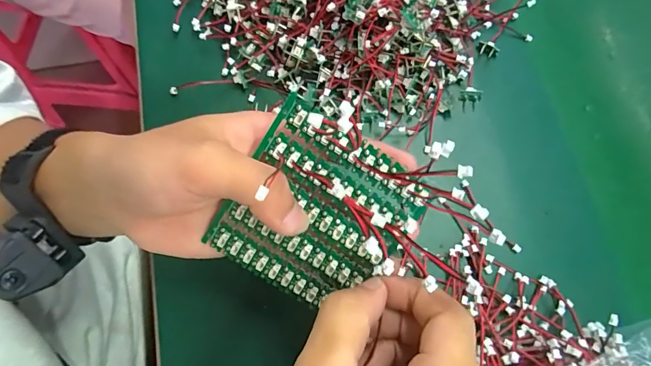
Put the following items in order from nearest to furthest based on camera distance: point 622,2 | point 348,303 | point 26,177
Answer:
point 348,303
point 26,177
point 622,2

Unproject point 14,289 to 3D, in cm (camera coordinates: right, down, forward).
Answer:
(-15.8, 5.4, 20.7)

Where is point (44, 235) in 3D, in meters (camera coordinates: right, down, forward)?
(-0.159, 0.030, 0.230)

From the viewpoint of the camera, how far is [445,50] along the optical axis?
0.972 ft

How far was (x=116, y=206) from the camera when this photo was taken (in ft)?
0.650

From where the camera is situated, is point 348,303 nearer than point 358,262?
Yes

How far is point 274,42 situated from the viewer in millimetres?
297

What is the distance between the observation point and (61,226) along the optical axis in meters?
0.238

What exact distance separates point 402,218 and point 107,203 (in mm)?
144

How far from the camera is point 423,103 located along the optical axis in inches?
11.65

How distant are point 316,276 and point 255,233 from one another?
3.8cm

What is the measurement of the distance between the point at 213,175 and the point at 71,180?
0.094m

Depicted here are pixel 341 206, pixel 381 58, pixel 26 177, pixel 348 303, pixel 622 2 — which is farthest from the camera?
pixel 622 2

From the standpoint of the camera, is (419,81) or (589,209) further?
(589,209)

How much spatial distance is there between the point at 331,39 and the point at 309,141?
0.402ft

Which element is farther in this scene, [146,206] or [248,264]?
[248,264]

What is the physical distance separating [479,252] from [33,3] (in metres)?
0.660

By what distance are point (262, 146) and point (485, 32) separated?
0.218m

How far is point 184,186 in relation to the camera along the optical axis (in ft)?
0.556

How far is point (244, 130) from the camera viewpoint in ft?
0.644

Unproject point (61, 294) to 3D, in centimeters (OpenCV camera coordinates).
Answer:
(-21.7, 9.1, 33.4)

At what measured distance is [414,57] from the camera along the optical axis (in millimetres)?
291

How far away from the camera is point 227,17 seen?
30.7 cm
